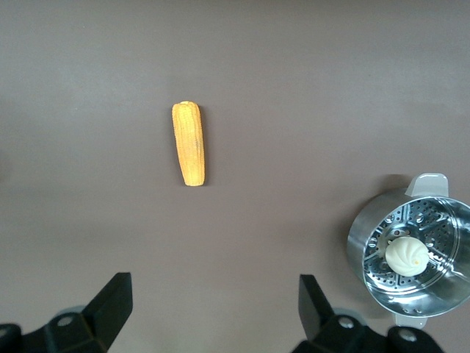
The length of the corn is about 15.2 cm.
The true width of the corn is 4.8 cm.
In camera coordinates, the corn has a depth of 49.9 cm.
